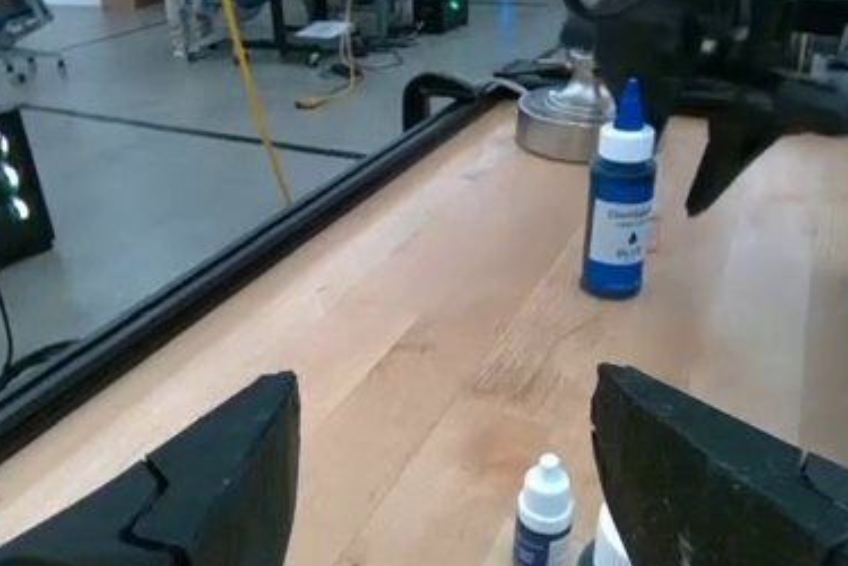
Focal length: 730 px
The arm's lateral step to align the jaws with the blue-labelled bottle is 120 mm right.
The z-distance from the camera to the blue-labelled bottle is 386 mm.
